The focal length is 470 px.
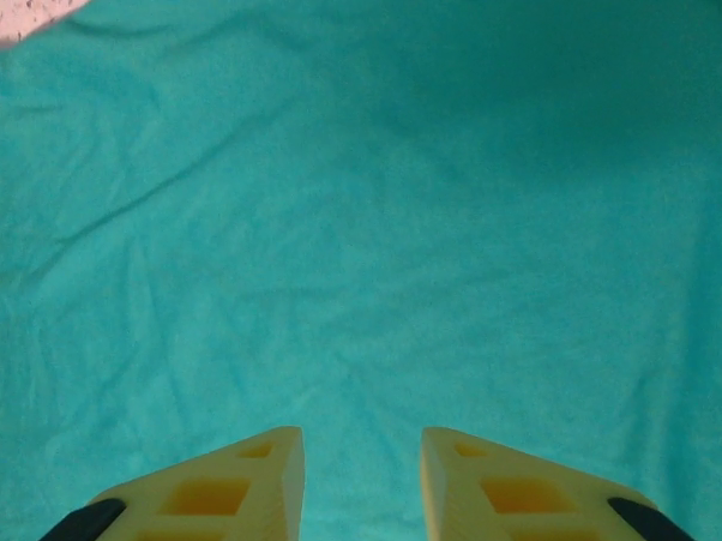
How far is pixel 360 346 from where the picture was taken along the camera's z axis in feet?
0.607

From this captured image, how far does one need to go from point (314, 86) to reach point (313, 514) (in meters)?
0.180

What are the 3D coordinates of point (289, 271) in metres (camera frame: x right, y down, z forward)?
(-0.029, 0.001, 0.193)

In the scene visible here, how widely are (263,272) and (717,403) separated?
0.164 metres

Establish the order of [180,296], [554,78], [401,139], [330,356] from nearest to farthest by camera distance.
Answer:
[554,78], [401,139], [330,356], [180,296]

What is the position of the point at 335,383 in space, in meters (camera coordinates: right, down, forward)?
(-0.011, 0.046, 0.192)

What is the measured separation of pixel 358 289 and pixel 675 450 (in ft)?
0.386

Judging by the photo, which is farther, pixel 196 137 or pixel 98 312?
pixel 98 312

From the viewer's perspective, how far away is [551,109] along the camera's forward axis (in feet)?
0.486

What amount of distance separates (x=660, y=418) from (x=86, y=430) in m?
0.275

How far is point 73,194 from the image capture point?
9.33 inches

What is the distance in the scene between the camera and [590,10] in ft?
0.459

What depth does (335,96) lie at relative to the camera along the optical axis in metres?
0.174

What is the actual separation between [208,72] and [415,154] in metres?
0.096

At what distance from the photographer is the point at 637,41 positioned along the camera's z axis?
137 mm

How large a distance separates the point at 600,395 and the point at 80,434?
26.5cm

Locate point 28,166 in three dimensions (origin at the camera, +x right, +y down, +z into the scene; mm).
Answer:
(-179, -56, 247)

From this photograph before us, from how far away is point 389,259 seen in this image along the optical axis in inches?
6.92

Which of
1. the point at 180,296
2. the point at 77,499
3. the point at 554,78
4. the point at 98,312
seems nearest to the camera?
the point at 554,78

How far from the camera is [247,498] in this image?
0.063 meters

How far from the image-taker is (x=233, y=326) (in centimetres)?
20.8

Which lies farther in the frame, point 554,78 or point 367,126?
point 367,126

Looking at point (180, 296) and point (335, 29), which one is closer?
point (335, 29)
